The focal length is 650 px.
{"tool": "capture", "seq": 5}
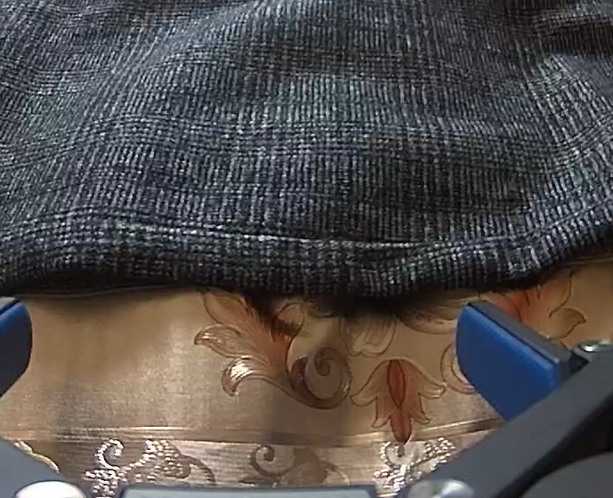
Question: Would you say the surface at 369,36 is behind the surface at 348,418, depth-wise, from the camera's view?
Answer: yes

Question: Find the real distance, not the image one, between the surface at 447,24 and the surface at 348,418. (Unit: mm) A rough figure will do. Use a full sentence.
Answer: The estimated distance from the surface at 348,418 to the surface at 447,24 is 168 mm.

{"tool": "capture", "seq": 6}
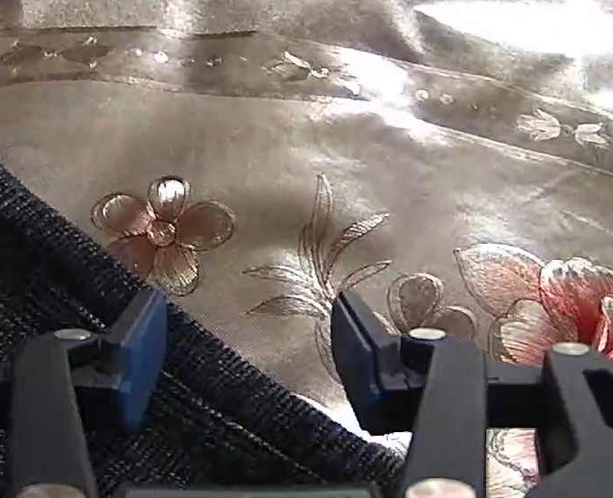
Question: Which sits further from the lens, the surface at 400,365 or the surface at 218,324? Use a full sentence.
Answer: Between the surface at 218,324 and the surface at 400,365, the one lying at greater depth is the surface at 218,324.

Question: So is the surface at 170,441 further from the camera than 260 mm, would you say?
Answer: no

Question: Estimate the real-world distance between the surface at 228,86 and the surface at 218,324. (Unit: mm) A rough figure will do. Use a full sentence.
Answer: The straight-line distance between the surface at 228,86 and the surface at 218,324 is 96 mm.

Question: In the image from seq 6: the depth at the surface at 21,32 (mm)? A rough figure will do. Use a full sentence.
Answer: The depth at the surface at 21,32 is 227 mm.

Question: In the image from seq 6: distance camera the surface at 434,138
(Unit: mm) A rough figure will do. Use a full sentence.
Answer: The image puts the surface at 434,138 at a depth of 239 mm.

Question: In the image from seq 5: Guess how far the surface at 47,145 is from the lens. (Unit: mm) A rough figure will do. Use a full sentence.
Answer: The image puts the surface at 47,145 at a depth of 207 mm.

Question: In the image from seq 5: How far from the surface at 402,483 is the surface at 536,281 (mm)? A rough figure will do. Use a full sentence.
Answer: From the surface at 536,281 to the surface at 402,483 it is 70 mm.

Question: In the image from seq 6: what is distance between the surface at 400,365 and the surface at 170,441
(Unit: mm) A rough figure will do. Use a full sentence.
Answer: The estimated distance from the surface at 170,441 to the surface at 400,365 is 63 mm.

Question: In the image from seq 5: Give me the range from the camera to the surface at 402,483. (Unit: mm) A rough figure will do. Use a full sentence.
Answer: Measured from the camera, the surface at 402,483 is 160 mm away.

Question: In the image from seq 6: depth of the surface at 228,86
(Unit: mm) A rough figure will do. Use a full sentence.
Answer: The surface at 228,86 appears at a camera distance of 235 mm.

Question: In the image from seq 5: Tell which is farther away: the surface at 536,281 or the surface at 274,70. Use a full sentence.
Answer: Of the surface at 536,281 and the surface at 274,70, the camera is farther from the surface at 274,70.

